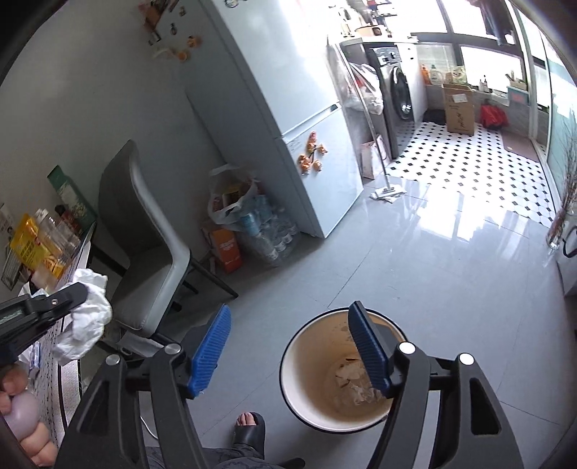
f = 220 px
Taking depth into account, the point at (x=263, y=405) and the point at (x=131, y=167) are 39 inches apart.
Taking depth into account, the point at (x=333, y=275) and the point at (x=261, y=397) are 24 inches apart.
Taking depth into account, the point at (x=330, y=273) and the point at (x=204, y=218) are 30 inches apart.
